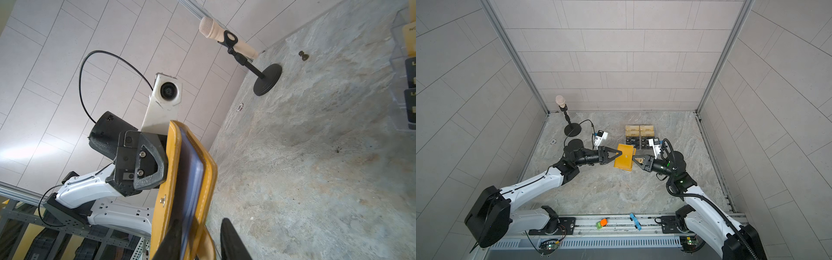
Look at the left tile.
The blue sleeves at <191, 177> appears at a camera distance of 0.10 m.
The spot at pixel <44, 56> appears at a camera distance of 0.59 m.
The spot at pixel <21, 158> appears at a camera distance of 0.60 m.
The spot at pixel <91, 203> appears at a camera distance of 0.40 m.
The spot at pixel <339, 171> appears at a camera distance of 0.26 m.
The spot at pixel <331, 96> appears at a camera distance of 0.34 m.
